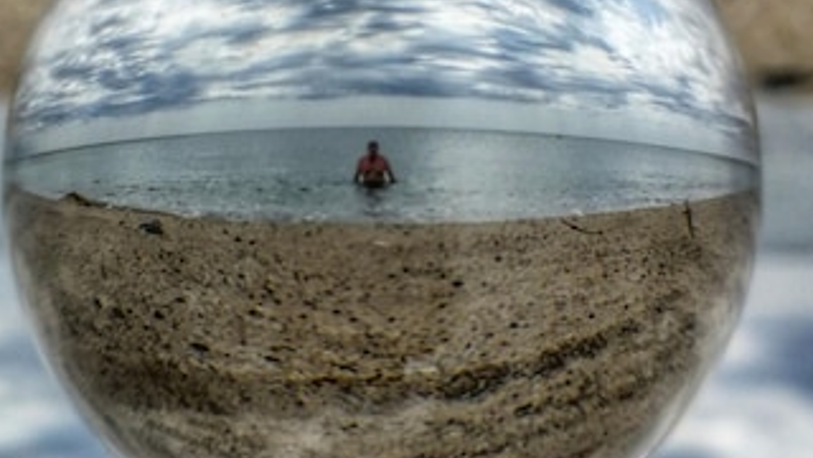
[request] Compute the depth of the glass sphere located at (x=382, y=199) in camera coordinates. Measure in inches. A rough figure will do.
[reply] 9
